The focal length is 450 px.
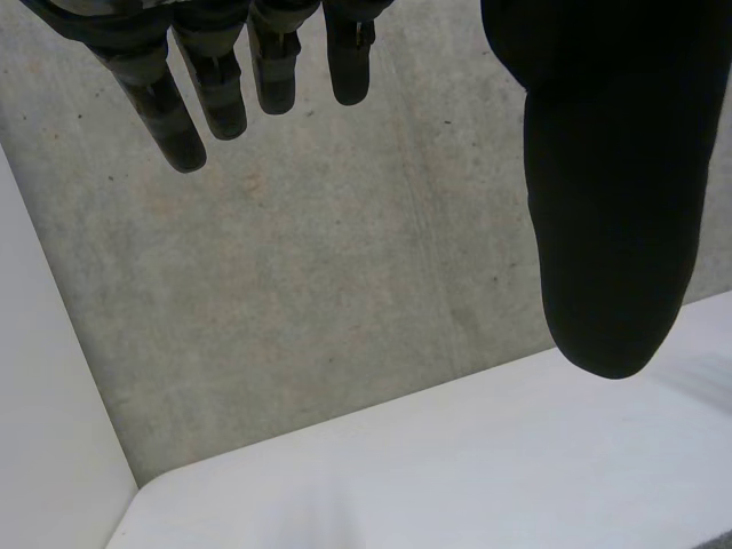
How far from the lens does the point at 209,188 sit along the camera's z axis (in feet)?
2.24

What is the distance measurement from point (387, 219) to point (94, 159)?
1.465 feet

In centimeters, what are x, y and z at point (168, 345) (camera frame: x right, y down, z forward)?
(-31.5, 10.8, 71.1)

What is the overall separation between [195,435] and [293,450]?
17.4 centimetres

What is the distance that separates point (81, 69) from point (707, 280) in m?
1.11

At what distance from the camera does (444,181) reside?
2.419 ft

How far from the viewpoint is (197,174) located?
2.221 feet

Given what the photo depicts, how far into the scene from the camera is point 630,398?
1.955ft

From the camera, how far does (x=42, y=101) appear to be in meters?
0.63

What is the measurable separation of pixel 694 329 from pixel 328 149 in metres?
0.67

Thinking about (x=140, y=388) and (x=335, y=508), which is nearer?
(x=335, y=508)

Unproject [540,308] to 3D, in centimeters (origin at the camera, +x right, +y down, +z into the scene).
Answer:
(30.8, 5.3, 79.7)

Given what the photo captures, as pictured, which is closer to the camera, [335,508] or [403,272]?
[335,508]

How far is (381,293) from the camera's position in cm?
75.0

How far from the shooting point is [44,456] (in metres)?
0.54

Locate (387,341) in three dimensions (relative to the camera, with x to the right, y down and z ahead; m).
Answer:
(0.034, 0.107, 0.764)

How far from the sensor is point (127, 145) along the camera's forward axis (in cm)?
65.6

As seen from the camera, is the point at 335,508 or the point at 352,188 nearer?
the point at 335,508

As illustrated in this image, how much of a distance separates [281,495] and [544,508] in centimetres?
33.0

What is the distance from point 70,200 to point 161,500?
1.522 feet

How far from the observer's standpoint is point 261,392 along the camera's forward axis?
74.5cm
